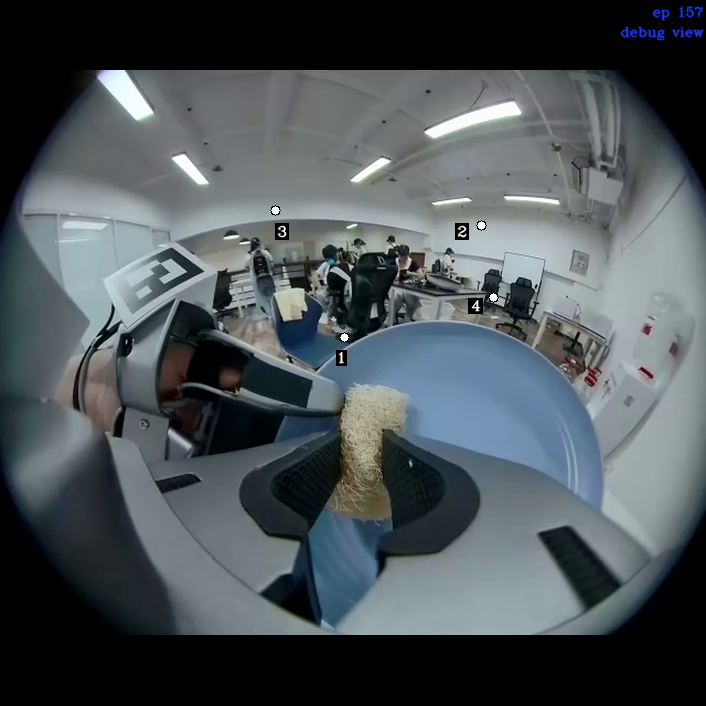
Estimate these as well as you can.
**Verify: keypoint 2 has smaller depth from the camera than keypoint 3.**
no

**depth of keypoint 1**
2.27m

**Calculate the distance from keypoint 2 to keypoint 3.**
5.91m

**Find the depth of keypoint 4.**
3.86m

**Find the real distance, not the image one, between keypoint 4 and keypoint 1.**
4.46m

